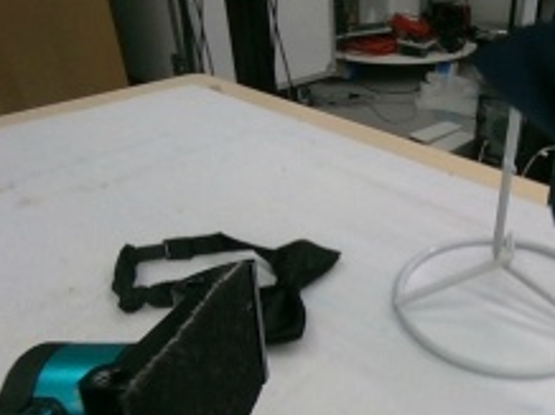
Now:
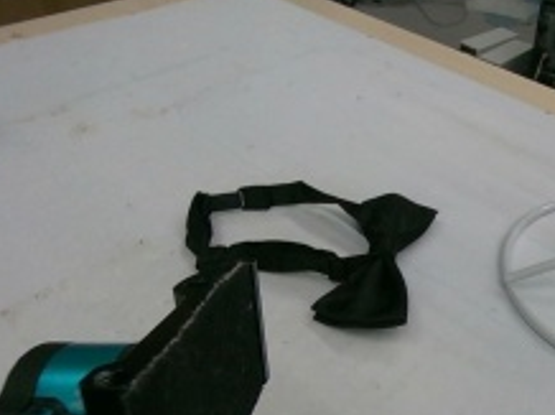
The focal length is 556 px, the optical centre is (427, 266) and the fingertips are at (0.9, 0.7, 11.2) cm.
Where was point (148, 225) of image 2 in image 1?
[79, 276]
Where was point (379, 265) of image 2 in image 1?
[282, 294]
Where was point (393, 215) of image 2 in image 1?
[300, 255]
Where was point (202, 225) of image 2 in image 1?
[128, 271]
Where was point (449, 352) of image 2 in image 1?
[341, 363]
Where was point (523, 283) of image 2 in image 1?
[412, 306]
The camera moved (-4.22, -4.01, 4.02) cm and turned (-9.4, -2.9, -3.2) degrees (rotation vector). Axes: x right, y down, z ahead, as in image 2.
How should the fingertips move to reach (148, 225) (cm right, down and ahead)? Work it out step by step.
Match in image 1: (79, 276)
Lens distortion: small
Without the rotation = (79, 276) rotated by (9.4, 2.9, 3.2) degrees = (115, 167)
Disparity in y = 167 - 225 = -58 px
Pixels from centre = 167 - 266 = -99 px
Depth = (focal length * move down - pixels from centre * move ahead) / disparity = (556 * (-4.01) - (-99) * 4.02) / (-58) = (-2229.56 - (-397.98)) / (-58) = -1831.58 / (-58) = 31.6 cm
Right of the camera = (x - centre x) * depth / focal length = (148 - 427) * 31.6 / 556 = -15.9 cm
Down from the camera = (y - centre y) * depth / focal length = (225 - 266) * 31.6 / 556 = -2.3 cm
Offset = (right, down, depth) - fingertips = (-15.9, -2.3, 31.6) - (0.9, 0.7, 11.2) = (-16.8, -3.0, 20.4) cm
Between the fingers? no
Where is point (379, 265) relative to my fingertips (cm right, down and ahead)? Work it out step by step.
Match in image 1: (282, 294)
Lens distortion: small
Without the rotation = (282, 294) rotated by (9.4, 2.9, 3.2) degrees = (312, 195)
Disparity in y = 195 - 265 = -70 px
Pixels from centre = 195 - 266 = -71 px
Depth = (focal length * move down - pixels from centre * move ahead) / disparity = (556 * (-4.01) - (-71) * 4.02) / (-70) = (-2229.56 - (-285.42)) / (-70) = -1944.14 / (-70) = 27.8 cm
Right of the camera = (x - centre x) * depth / focal length = (379 - 427) * 27.8 / 556 = -2.4 cm
Down from the camera = (y - centre y) * depth / focal length = (265 - 266) * 27.8 / 556 = -0.1 cm
Offset = (right, down, depth) - fingertips = (-2.4, -0.1, 27.8) - (0.9, 0.7, 11.2) = (-3.3, -0.8, 16.6) cm
Between the fingers? no
